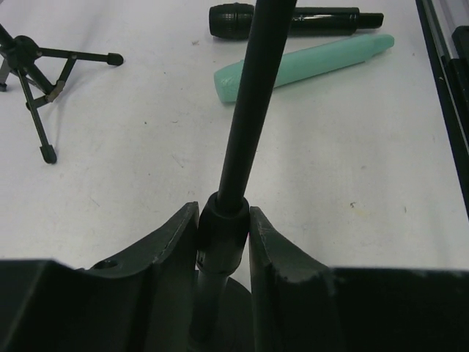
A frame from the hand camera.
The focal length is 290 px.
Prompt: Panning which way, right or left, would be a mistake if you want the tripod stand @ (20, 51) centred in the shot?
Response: right

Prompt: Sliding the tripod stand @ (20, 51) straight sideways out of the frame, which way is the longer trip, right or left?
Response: right

